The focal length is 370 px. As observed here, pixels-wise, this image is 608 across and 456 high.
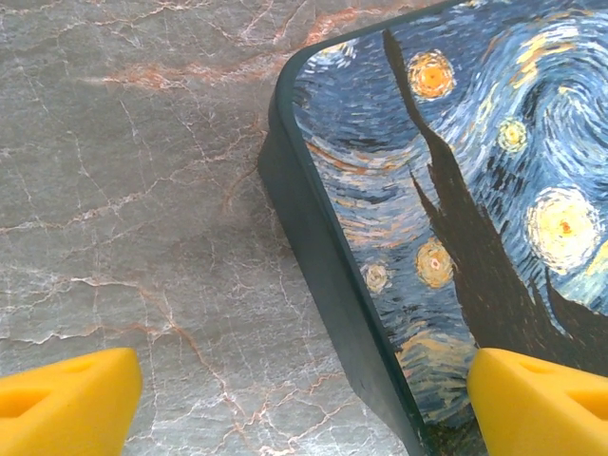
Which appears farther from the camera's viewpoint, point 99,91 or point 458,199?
point 99,91

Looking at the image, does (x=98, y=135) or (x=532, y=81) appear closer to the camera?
(x=532, y=81)

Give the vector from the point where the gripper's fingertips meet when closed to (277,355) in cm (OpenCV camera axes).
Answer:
(-1.0, 1.9, 6.4)

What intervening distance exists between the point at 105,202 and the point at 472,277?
133 mm

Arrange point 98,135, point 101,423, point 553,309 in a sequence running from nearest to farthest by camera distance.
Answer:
point 101,423 → point 553,309 → point 98,135

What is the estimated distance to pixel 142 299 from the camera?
0.147 meters

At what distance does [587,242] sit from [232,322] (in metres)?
0.124

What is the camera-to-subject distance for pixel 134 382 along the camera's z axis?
0.093 m

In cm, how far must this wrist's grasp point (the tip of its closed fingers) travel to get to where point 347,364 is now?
5.7

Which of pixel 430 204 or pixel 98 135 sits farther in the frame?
pixel 98 135

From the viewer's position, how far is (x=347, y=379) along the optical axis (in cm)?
16.2

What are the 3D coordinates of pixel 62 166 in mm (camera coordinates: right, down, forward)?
(-92, -24, 144)

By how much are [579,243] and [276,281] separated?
0.344 feet

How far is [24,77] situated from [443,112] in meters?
0.153

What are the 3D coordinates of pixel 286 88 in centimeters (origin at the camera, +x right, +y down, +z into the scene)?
(-0.3, -3.3, 8.7)

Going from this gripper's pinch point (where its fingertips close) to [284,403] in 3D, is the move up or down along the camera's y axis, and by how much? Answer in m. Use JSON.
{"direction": "down", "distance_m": 0.039}

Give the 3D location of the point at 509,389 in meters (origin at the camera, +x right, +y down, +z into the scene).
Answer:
(0.044, 0.034, 0.077)

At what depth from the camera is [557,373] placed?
0.076m

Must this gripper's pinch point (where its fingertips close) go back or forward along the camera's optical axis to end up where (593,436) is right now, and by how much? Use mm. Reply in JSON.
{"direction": "back", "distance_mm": 37}

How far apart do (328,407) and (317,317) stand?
0.128ft

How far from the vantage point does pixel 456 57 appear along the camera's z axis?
95 millimetres

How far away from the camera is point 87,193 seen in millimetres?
145

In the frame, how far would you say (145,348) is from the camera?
14.7cm

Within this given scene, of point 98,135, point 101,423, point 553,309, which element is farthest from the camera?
point 98,135

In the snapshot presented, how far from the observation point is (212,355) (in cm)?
15.2

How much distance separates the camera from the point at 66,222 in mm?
143

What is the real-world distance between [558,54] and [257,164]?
4.16 inches
